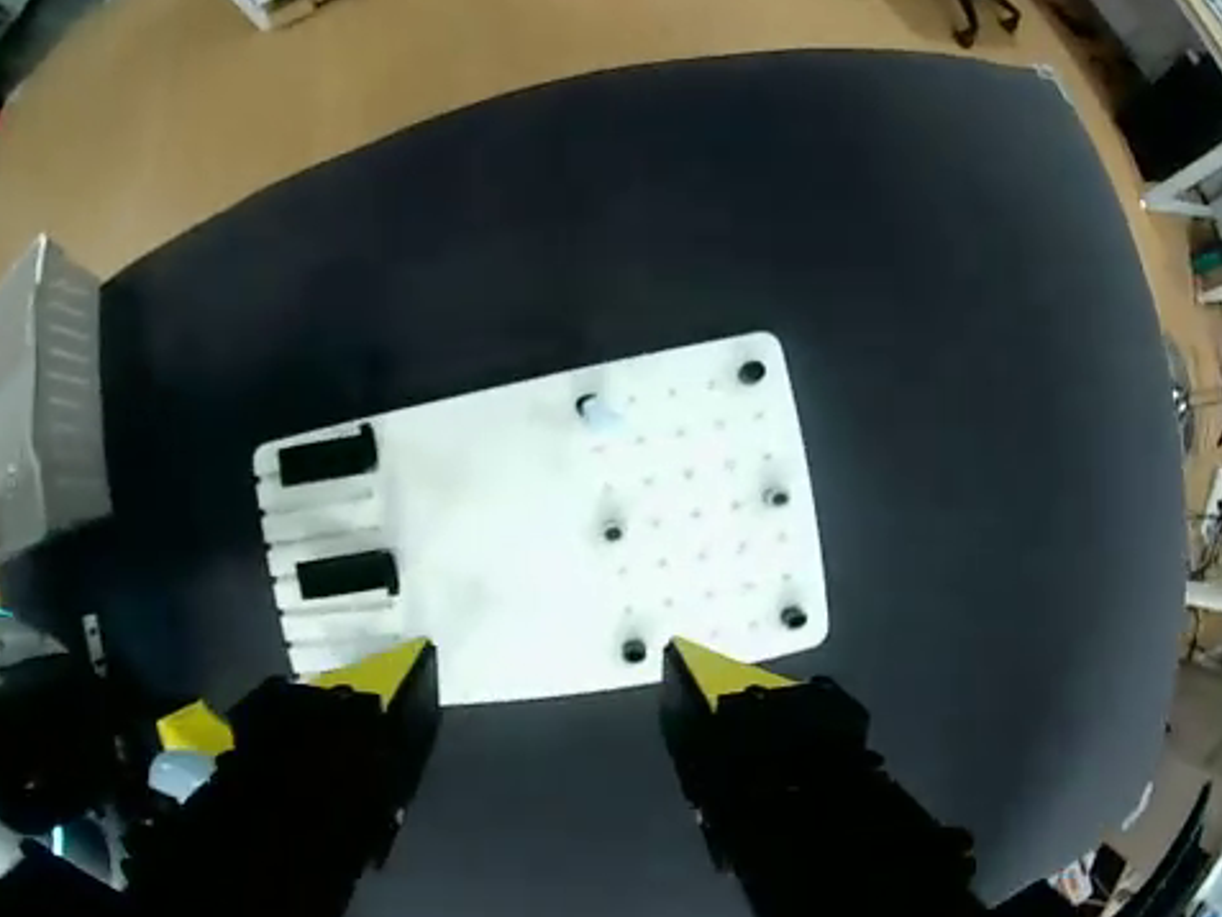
The board at column 559, row 526 has a width of six inches.
